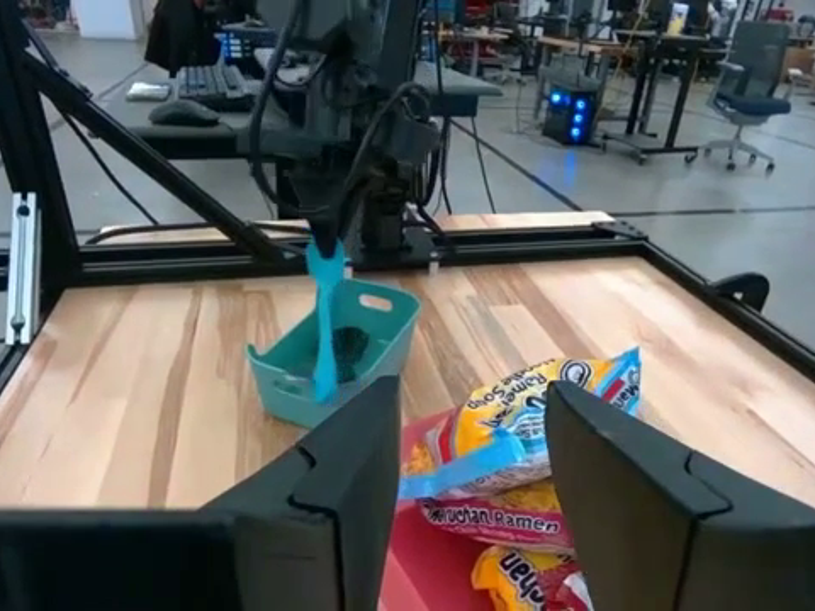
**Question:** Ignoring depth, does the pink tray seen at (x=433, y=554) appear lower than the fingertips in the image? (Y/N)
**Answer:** Y

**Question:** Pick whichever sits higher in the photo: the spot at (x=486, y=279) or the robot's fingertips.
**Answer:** the spot at (x=486, y=279)

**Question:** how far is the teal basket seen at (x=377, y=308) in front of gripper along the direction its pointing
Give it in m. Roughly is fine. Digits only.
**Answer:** 0.40

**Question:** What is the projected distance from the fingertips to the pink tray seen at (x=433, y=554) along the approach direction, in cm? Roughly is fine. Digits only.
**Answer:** 17

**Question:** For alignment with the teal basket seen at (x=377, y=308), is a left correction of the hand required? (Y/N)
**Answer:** Y

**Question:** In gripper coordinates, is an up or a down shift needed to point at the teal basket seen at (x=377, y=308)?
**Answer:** down

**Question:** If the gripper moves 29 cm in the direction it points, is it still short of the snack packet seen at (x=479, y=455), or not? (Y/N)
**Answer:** N

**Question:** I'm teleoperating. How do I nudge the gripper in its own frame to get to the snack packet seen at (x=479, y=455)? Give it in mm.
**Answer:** right: 16, down: 109, forward: 136

